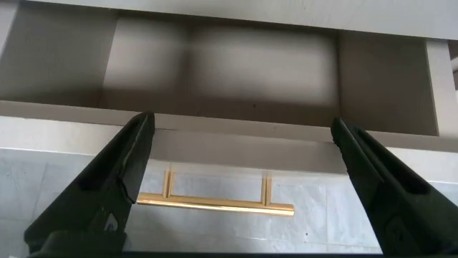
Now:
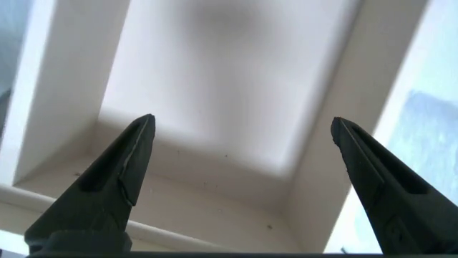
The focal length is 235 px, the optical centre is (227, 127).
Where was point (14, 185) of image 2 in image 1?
out of view
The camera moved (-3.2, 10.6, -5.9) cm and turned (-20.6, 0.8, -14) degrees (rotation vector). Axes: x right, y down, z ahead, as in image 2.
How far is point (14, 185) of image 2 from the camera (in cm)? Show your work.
Same point in image 1: out of view, so can't triangulate
Depth ~ 23.0 cm
